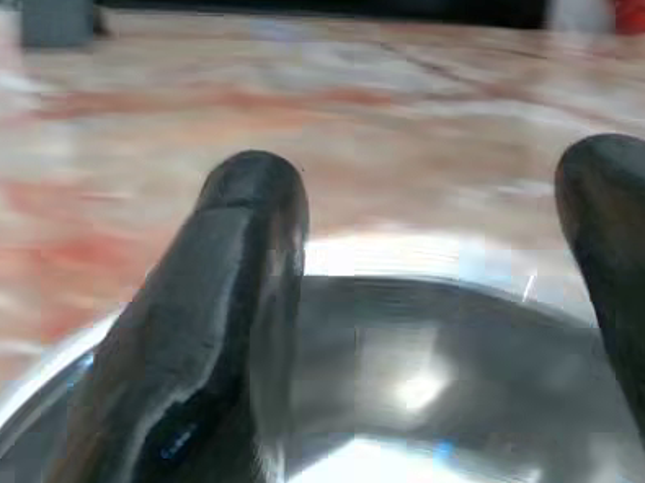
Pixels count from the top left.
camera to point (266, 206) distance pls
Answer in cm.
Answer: 7.7 cm
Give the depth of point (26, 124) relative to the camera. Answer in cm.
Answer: 41.8 cm
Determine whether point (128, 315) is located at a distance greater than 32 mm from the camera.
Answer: yes
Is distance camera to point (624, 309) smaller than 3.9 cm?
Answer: no
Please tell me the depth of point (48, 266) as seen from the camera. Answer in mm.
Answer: 271 mm
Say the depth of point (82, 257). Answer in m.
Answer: 0.278 m
